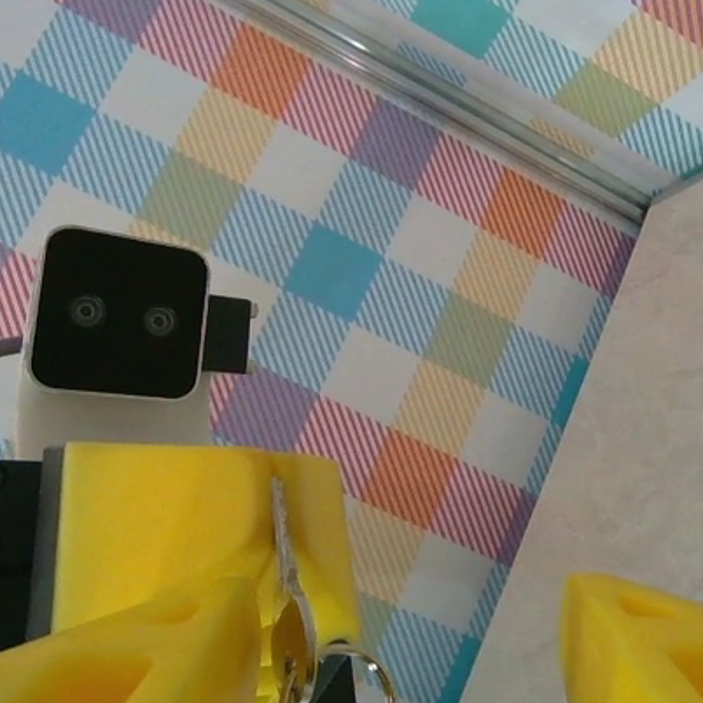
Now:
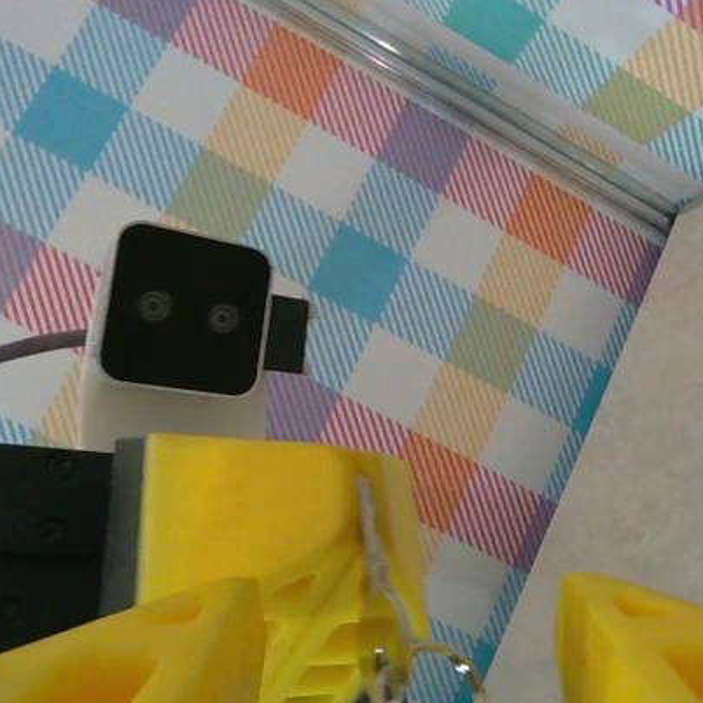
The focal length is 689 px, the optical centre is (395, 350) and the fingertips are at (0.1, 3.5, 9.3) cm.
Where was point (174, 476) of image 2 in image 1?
[89, 485]
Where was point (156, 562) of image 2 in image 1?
[73, 573]
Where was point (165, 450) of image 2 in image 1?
[81, 459]
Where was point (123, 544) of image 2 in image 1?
[46, 555]
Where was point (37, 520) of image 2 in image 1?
out of view
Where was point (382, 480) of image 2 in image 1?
[297, 481]
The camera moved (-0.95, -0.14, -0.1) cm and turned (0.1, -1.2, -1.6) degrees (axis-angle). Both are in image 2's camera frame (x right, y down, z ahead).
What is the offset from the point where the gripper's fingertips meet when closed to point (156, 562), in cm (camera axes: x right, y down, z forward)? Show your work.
Match in image 1: (73, 573)
Lens distortion: small
Without the rotation = (73, 573) rotated by (-0.1, 1.2, 1.6) degrees = (84, 563)
Shift in x = 84 - 156 = -72 px
Pixels from centre = 84 - 395 = -311 px
Depth = (focal length · move right - pixels from centre · move ahead) / shift = (689 · (-0.95) - (-311) · (-0.1)) / (-72) = (-654.55 - 31.1) / (-72) = -685.65 / (-72) = 9.5 cm
Right of the camera = (x - centre x) · depth / focal length = (156 - 395) · 9.5 / 689 = -3.3 cm
Down from the camera = (y - centre y) · depth / focal length = (562 - 350) · 9.5 / 689 = 2.9 cm
From the fingertips = (right, down, depth) - fingertips = (-3.3, 2.9, 9.5) - (0.1, 3.5, 9.3) = (-3.4, -0.6, 0.2) cm
Between the fingers? maybe
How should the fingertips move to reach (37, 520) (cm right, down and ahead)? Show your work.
Match in image 1: out of view, so can't triangulate
Depth ≈ 14.6 cm
Right of the camera = (x - centre x) · depth / focal length = (37 - 395) · 14.6 / 689 = -7.6 cm
Down from the camera = (y - centre y) · depth / focal length = (520 - 350) · 14.6 / 689 = 3.6 cm
From the fingertips = (right, down, depth) - fingertips = (-7.6, 3.6, 14.6) - (0.1, 3.5, 9.3) = (-7.7, 0.1, 5.3) cm
Between the fingers? no
